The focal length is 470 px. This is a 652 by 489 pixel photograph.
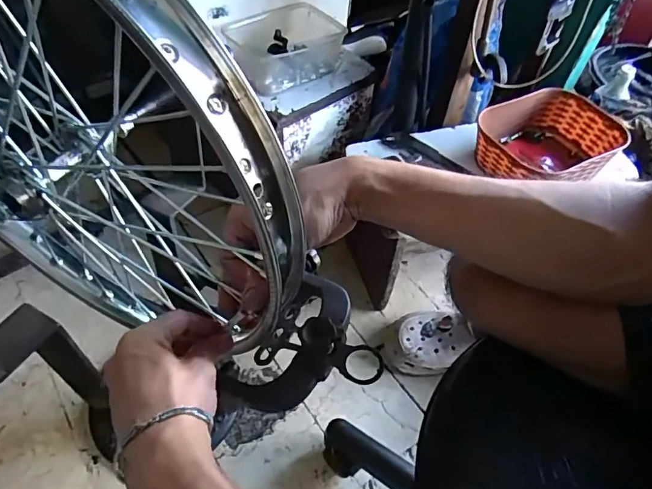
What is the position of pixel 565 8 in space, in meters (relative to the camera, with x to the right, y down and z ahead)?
(0.358, -0.354, 0.713)

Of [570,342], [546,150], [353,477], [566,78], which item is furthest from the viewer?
[566,78]

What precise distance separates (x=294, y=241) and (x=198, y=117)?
131 millimetres

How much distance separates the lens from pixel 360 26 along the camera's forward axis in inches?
40.06

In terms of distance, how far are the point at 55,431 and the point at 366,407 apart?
18.20 inches

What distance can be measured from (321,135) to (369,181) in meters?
0.481

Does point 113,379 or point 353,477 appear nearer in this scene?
point 113,379

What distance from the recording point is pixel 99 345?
31.14 inches

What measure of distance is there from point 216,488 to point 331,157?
683 mm

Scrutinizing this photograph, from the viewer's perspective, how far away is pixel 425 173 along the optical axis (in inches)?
13.62

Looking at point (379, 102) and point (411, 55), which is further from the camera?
point (379, 102)

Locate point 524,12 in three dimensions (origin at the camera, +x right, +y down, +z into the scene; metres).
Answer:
(0.375, -0.439, 0.898)

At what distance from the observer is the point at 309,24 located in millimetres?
815

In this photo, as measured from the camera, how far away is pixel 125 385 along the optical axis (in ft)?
0.953

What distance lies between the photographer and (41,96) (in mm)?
360

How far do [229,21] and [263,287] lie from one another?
55.3cm

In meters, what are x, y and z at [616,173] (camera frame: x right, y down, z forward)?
(0.460, -0.113, 0.752)

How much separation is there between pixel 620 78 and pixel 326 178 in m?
0.880

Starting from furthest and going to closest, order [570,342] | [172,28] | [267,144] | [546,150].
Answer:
[546,150] > [570,342] > [267,144] > [172,28]

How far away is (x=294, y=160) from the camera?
79.3 cm

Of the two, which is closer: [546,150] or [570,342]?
[570,342]

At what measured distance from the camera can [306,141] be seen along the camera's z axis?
31.02 inches

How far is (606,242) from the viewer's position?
315 millimetres
